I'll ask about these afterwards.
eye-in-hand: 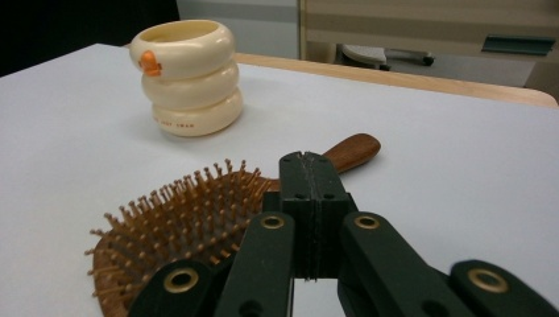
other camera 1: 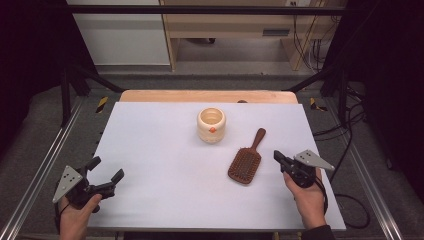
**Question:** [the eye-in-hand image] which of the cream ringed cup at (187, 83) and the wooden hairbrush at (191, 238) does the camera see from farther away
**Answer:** the cream ringed cup

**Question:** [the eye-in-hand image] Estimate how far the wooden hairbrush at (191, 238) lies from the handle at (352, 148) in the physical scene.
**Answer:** about 169 millimetres

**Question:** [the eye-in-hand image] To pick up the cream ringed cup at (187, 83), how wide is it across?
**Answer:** about 95 millimetres

